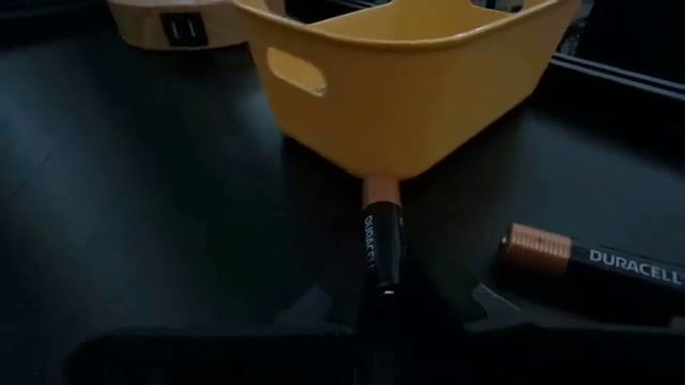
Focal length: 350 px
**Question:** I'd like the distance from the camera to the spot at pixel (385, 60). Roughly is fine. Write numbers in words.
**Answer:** five inches

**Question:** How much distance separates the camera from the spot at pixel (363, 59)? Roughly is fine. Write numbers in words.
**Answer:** five inches

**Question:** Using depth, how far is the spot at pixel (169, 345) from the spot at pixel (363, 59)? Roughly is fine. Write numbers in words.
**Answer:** four inches

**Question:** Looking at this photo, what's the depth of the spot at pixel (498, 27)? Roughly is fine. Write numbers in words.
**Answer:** five inches

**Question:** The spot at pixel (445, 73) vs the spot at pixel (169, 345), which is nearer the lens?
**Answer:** the spot at pixel (169, 345)

